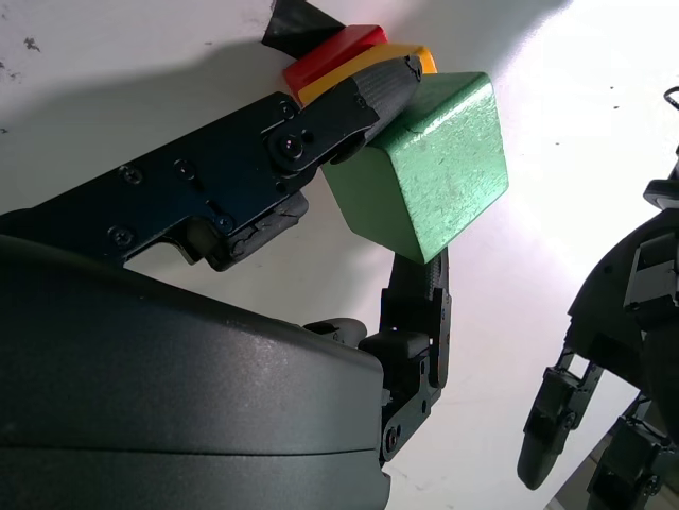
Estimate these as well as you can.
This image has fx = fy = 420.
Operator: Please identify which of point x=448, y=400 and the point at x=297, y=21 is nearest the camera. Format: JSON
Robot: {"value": "point at x=297, y=21"}
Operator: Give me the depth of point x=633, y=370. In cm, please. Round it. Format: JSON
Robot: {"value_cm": 22}
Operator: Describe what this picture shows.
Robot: A black robot hand reaches around a green block on a white surface, with red and yellow pieces beside it and another black robot hand at the right.
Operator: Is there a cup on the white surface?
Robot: No, there is no cup in view.
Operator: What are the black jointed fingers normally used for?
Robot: Gripping and holding objects.
